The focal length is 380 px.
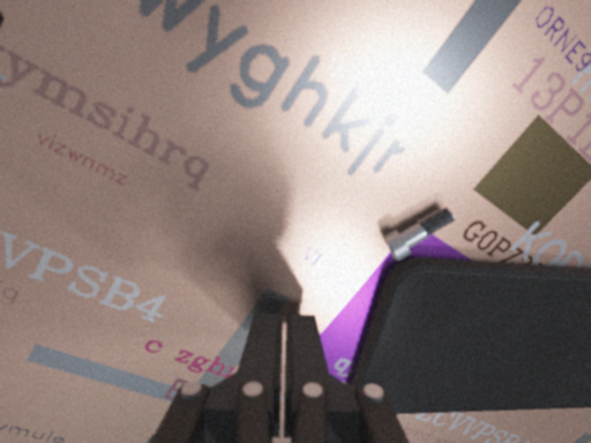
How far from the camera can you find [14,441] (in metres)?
0.149

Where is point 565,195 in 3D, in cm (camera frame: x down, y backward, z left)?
(-0.9, -13.8, -9.7)

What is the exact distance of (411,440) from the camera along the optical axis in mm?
191

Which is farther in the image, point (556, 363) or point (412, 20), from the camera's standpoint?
point (556, 363)

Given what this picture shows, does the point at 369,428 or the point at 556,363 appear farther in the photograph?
the point at 556,363

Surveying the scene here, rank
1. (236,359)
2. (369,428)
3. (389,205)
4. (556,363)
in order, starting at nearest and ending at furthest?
1. (369,428)
2. (389,205)
3. (236,359)
4. (556,363)

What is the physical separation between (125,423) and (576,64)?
20.5 cm

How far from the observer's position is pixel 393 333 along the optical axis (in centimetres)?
14.4

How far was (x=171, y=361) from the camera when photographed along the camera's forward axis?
14.3 cm

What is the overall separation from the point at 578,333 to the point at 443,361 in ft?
0.199

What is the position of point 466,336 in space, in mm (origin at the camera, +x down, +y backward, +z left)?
(45, -151, -68)

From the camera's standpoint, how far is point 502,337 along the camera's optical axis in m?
0.155

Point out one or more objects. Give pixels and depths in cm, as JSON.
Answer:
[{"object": "bolt", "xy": [417, 233], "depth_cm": 12.6}, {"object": "phone", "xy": [480, 337], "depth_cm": 15.2}]

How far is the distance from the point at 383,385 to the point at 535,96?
119mm

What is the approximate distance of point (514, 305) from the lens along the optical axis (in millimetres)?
147

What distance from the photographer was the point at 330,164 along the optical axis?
11.8 cm

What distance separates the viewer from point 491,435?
0.660 feet

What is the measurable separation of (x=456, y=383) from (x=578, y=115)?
4.47 inches
